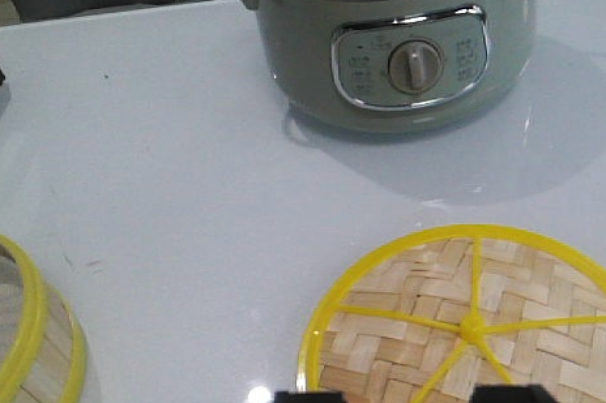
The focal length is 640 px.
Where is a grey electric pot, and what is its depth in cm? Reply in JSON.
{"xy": [380, 47], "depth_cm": 47.1}
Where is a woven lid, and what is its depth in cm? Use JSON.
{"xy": [449, 309], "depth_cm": 40.1}
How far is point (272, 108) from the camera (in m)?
0.61
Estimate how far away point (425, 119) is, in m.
0.52
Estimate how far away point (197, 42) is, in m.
0.69
